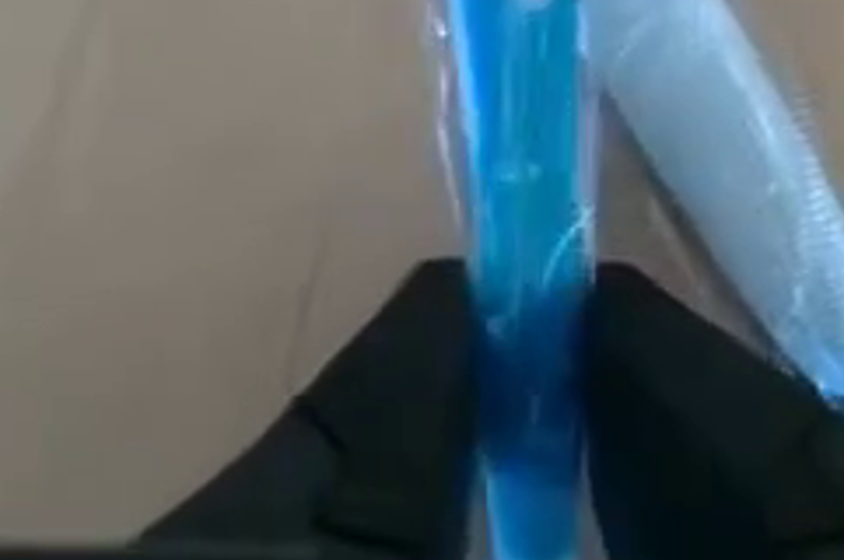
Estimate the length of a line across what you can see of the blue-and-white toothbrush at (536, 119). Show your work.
Actual span ≈ 1.1 cm
Opposite edges: (462, 127), (587, 115)
Span in pixels = sqrt((587 - 462)^2 + (127 - 115)^2) = 126 px
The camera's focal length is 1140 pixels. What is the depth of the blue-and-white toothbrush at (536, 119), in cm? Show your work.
Distance = focal length * actual span / span in pixels = 1140 * 1.1 / 126 = 10.0 cm
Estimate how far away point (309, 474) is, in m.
0.065
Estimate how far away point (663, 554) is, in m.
0.080
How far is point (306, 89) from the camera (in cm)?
10.7
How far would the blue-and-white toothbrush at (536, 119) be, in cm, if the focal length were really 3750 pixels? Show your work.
Distance = focal length * actual span / span in pixels = 3750 * 1.1 / 126 = 32.7 cm
